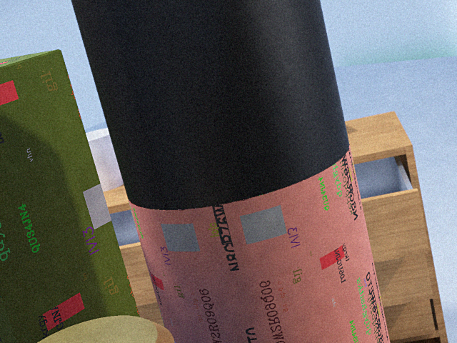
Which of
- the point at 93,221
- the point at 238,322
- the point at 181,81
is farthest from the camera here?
the point at 93,221

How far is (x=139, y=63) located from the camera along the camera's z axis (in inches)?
10.02

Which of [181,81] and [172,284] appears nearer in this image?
[181,81]

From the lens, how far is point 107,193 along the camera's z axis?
57.57 inches

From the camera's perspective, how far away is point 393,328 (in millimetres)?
1376

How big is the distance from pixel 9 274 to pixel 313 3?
18.1 cm

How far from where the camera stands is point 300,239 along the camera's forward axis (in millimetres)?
269

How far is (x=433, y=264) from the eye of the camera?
134.7cm

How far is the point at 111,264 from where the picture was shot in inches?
15.29

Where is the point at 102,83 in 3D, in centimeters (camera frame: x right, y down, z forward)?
(-4.4, -3.1, 27.3)

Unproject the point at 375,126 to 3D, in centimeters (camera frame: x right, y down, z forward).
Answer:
(27.7, -8.5, 146.5)

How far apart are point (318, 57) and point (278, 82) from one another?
0.022 meters

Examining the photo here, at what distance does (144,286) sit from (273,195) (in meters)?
0.968

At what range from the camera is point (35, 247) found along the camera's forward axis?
1.169 ft

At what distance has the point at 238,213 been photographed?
263mm

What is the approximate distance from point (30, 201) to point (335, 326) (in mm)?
154

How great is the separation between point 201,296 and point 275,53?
3.51 inches

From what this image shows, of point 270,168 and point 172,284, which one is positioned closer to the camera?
point 270,168

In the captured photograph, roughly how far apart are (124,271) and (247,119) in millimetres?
166

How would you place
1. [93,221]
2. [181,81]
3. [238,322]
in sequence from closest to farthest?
[181,81]
[238,322]
[93,221]

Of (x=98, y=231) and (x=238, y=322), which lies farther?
(x=98, y=231)

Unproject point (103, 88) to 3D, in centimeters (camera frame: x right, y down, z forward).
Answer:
(-4.4, -2.9, 27.3)

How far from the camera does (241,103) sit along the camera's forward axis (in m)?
0.253
